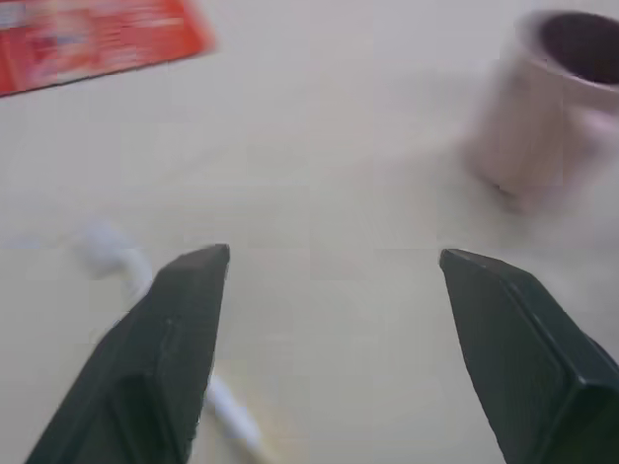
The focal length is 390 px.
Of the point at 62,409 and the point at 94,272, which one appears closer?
the point at 62,409

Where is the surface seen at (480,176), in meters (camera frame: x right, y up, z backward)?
(0.123, 0.040, -0.279)

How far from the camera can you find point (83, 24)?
1.246ft

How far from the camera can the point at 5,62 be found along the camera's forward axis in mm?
342

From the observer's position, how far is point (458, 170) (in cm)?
28.2

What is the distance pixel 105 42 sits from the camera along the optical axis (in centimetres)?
36.5

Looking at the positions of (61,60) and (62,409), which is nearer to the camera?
(62,409)

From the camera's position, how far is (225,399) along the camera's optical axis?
19.2 cm

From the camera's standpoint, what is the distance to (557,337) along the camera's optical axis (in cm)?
6.2

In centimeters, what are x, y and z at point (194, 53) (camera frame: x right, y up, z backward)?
(-10.7, 16.7, -36.2)

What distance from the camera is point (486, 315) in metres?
0.079

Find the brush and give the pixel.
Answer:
(125, 270)

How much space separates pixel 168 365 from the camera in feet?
0.199

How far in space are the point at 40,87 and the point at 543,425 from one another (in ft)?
1.343

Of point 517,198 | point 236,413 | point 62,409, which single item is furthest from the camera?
point 517,198

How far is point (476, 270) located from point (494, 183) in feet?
0.710

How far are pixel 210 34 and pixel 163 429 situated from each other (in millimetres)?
397

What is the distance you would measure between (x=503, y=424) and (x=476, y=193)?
0.223m
